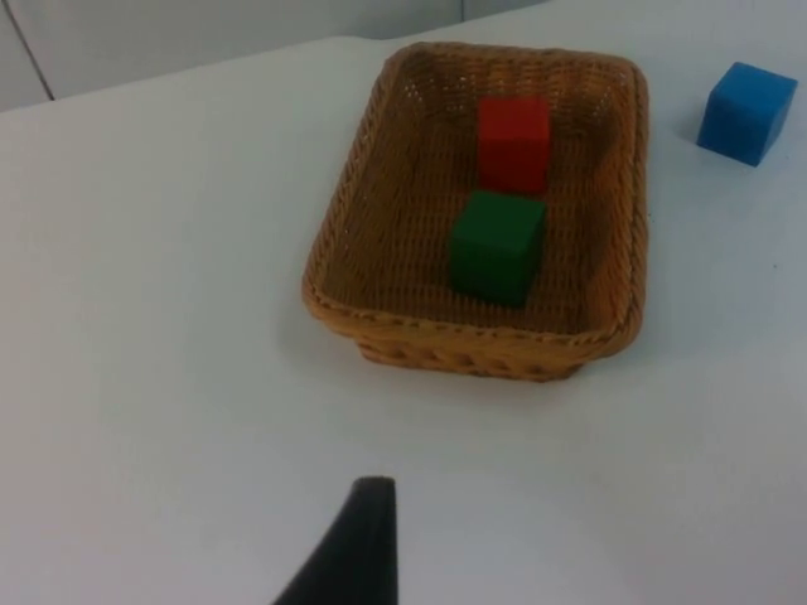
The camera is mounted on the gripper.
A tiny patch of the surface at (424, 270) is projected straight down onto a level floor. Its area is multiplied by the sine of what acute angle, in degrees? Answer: Approximately 89°.
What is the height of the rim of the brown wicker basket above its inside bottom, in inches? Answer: Approximately 2 in.
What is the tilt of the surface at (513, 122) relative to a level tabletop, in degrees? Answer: Approximately 1°.
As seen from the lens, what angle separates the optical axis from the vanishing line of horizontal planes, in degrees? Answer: Approximately 49°.
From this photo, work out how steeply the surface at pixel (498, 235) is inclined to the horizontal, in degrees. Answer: Approximately 2°.
